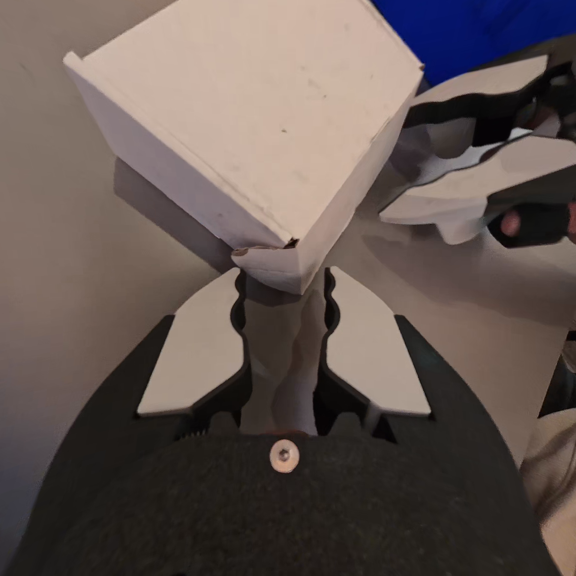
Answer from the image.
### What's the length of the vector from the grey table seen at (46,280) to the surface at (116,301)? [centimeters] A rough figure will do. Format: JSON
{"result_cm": 3}

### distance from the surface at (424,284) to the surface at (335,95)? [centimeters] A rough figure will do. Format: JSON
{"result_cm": 15}

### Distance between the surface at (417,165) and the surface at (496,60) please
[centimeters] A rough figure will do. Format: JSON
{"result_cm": 7}

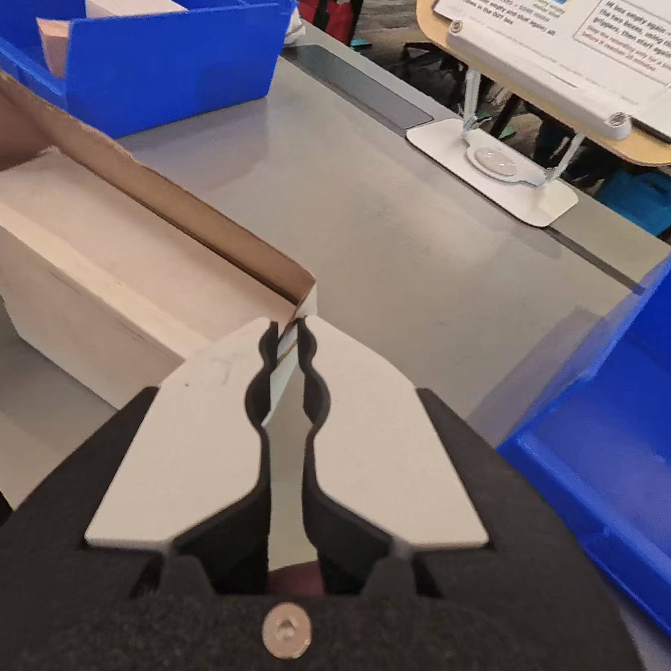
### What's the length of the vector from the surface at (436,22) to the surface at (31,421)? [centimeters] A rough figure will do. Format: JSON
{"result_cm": 56}

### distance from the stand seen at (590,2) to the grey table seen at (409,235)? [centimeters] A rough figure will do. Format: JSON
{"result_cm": 27}

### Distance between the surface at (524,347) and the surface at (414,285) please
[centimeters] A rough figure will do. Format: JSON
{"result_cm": 11}

